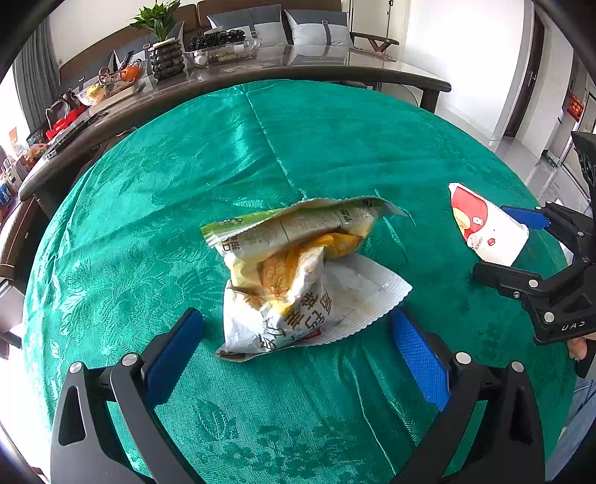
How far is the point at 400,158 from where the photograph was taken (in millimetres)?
198

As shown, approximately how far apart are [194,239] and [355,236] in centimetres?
10.1

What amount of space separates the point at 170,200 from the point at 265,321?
0.136m

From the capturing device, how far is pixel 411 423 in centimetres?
7.3

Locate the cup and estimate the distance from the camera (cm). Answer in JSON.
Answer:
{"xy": [484, 227], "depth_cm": 13.2}

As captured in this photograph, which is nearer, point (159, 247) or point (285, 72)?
point (159, 247)

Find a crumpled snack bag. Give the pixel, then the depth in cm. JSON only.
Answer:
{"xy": [294, 275], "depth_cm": 8.6}

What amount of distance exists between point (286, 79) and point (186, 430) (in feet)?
1.677

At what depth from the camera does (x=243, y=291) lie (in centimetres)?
8.8

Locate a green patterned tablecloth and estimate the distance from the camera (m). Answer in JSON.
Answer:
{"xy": [156, 208], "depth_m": 0.155}

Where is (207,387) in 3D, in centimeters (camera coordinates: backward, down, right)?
(-8.8, 6.5, -4.3)

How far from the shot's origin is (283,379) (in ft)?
0.299

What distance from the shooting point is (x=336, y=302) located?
0.316ft

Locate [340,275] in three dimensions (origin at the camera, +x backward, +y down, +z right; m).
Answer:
(-0.099, 0.011, 0.019)

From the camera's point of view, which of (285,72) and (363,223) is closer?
(363,223)

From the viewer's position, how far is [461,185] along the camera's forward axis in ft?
0.477

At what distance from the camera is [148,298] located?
11.3 cm

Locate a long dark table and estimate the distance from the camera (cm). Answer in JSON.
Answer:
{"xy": [260, 70], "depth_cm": 34.0}

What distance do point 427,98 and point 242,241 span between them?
832mm

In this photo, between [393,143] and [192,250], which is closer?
[192,250]

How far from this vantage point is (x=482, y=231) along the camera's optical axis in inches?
5.26

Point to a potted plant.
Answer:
(162, 41)
